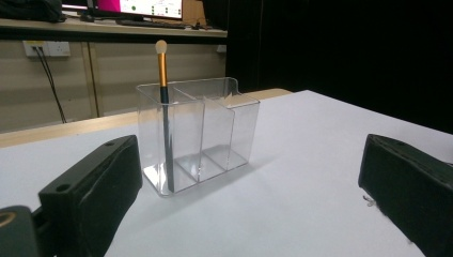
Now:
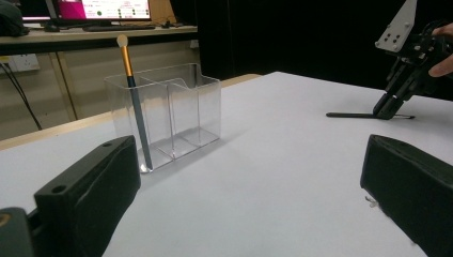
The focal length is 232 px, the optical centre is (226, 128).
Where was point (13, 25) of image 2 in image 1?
[52, 11]
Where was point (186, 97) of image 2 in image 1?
[221, 117]
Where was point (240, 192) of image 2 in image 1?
[270, 236]
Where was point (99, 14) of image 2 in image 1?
[134, 9]
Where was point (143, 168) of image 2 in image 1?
[164, 190]
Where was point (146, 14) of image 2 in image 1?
[178, 14]
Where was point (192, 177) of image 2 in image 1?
[216, 207]
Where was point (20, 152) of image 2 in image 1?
[39, 149]
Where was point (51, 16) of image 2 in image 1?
[88, 6]
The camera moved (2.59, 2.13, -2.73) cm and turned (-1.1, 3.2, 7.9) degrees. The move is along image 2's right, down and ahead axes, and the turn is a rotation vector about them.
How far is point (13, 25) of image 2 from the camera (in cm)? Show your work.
Same point in image 1: (52, 11)
Lens distortion: small
With the camera's turn undone = (52, 11) rotated by (1.1, -3.2, -7.9) degrees = (13, 27)
Disparity in y = 27 - 25 = 2 px, too small to triangulate
Depth ~ 101.6 cm
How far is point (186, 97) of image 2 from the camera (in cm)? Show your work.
Same point in image 1: (221, 117)
Lens distortion: small
With the camera's turn undone = (221, 117) rotated by (1.1, -3.2, -7.9) degrees = (206, 114)
Disparity in x = 206 - 186 = 20 px
Pixels from centre = 206 - 226 = -20 px
Depth = (focal length * move right - pixels from centre * move ahead) / disparity = (232 * 2.59 - (-20) * (-2.73)) / 20 = (600.88 - 54.6) / 20 = 546.28 / 20 = 27.3 cm
